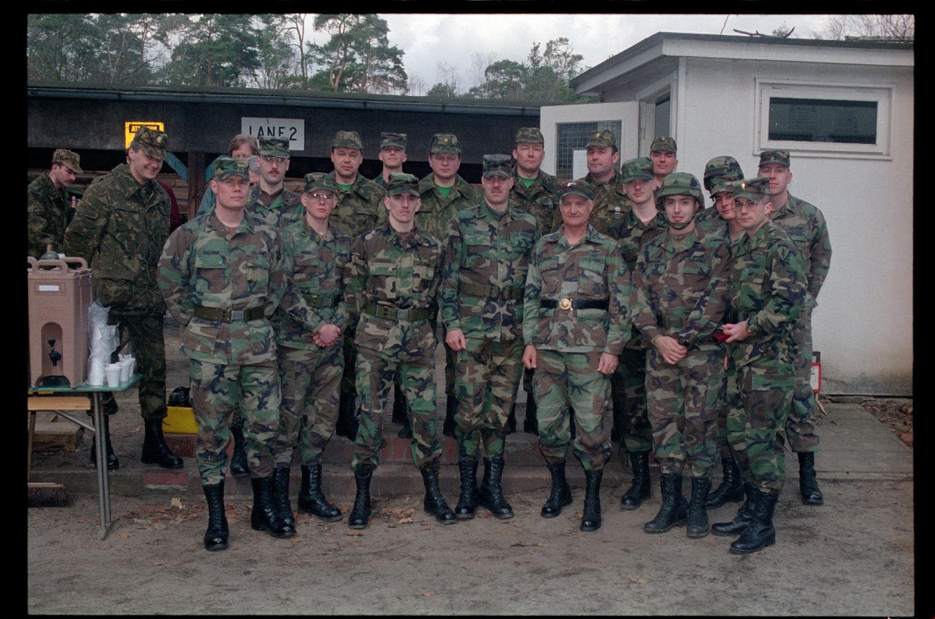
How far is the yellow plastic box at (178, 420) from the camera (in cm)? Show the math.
Opposite edges: (162, 424), (197, 424)
True span ≈ 24.7 cm
Span in the image = 197 - 162 = 35 px
Focal length ≈ 860 px
Depth = focal length · true span / span in the image = 860 · 24.7 / 35 = 606.9 cm
